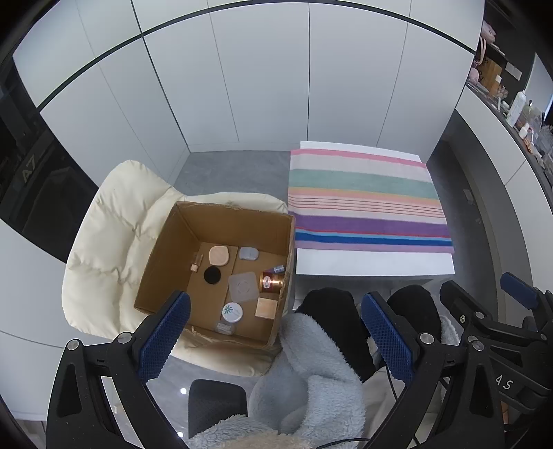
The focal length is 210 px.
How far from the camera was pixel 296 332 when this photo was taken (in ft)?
1.307

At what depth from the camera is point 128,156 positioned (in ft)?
2.837

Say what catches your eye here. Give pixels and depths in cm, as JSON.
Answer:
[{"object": "peach rounded compact", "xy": [218, 256], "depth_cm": 61.6}, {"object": "open brown cardboard box", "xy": [221, 221], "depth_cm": 52.4}, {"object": "cream quilted chair", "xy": [114, 235], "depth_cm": 46.7}, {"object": "tan square tile", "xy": [266, 307], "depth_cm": 51.9}, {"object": "black round disc", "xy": [212, 275], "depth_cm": 60.3}, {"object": "white round tin", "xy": [232, 312], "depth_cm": 54.2}]

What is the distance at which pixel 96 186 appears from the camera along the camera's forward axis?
2.238ft

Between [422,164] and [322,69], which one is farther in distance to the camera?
[322,69]

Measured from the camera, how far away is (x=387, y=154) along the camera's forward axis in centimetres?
75.1

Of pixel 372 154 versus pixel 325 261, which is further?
pixel 372 154

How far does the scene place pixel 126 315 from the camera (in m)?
0.429

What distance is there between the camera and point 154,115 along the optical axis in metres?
0.986

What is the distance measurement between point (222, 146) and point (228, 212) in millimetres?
1151

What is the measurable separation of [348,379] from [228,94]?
1354 mm

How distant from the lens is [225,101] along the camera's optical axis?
3.543 feet

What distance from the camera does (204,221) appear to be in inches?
21.10

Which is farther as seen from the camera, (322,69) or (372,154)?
(322,69)

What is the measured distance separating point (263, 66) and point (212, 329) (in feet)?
3.899

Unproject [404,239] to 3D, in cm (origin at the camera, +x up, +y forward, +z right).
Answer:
(-1.8, 58.1, 40.9)

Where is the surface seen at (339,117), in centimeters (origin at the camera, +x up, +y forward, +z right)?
(69.1, 108.5, 38.4)

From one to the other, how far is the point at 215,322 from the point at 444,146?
7.409 feet
